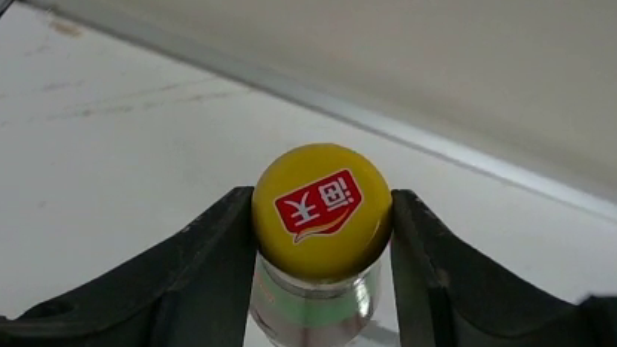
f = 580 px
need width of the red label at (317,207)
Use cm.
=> about 1.3 cm
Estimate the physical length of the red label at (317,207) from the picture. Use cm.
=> about 1.8 cm
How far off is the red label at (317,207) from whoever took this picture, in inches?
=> about 5.1 in
